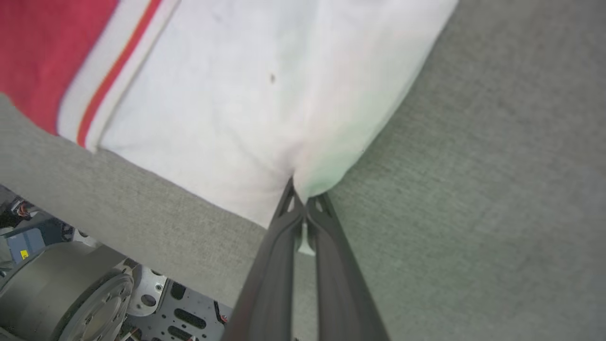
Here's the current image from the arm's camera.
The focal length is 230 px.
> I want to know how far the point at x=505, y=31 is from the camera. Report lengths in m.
Approximately 0.071 metres.
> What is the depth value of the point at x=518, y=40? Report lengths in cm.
Approximately 7.2 centimetres.
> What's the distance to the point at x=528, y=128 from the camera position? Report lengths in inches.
Approximately 3.0 inches.
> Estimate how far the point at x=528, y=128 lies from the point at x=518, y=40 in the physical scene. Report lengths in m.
Approximately 0.029 metres.
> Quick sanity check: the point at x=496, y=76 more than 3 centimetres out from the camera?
Yes.
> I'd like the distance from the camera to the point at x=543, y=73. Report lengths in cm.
Approximately 7.4 centimetres.
